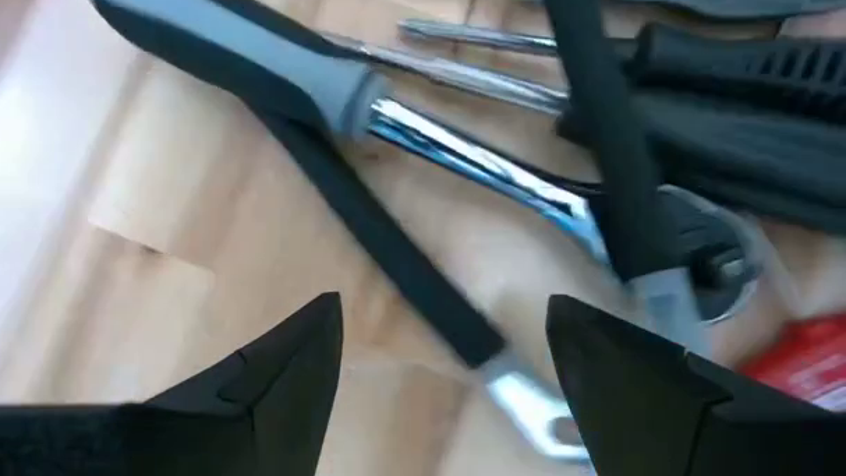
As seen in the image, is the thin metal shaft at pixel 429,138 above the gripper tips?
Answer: yes
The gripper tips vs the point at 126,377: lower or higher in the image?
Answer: higher
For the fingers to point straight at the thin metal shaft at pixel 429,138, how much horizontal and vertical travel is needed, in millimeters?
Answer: 4 millimetres to the left; 37 millimetres up
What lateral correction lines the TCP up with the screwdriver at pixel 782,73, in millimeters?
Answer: 94 millimetres to the right
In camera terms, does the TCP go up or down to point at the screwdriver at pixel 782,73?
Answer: up
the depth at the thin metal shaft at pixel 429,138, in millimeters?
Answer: about 128 millimetres
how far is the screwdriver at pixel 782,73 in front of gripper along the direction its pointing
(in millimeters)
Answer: about 37 millimetres
